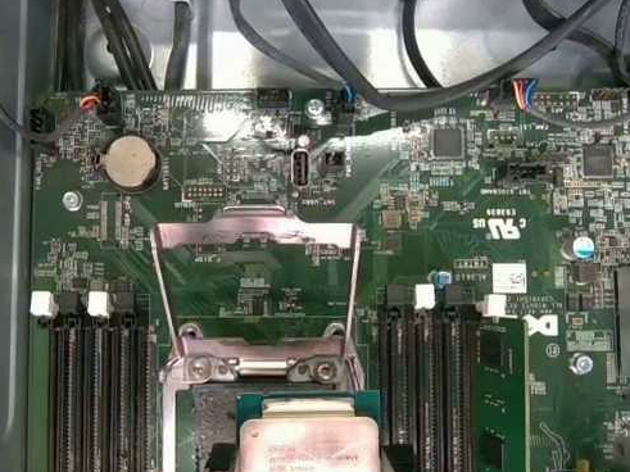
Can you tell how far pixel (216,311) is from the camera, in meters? 0.191m
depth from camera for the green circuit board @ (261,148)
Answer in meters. 0.200m
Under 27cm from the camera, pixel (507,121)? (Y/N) Y
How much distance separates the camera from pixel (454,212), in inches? 7.9in
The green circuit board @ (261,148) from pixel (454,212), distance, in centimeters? 7.9cm
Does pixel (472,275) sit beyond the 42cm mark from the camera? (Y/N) N
